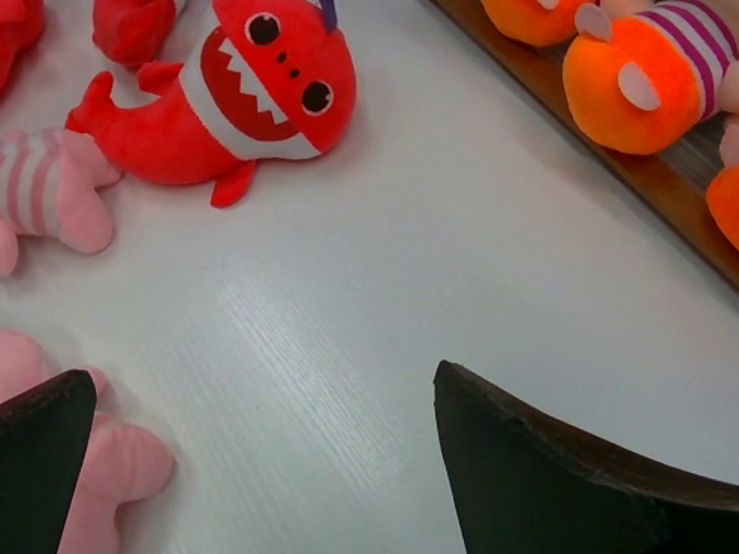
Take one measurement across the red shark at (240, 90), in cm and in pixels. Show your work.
Physical size: about 19.5 cm
Endpoints: (112, 160), (343, 35)
Size in pixels = sqrt((343 - 112)^2 + (160 - 35)^2) = 263 px
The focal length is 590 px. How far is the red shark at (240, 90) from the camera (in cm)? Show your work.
Distance = focal length * physical size / size in pixels = 590 * 19.5 / 263 = 43.7 cm
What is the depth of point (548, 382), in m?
0.344
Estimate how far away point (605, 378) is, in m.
0.339
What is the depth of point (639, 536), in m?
0.064
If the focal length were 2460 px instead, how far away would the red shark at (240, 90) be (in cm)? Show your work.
Distance = focal length * physical size / size in pixels = 2460 * 19.5 / 263 = 182.4 cm
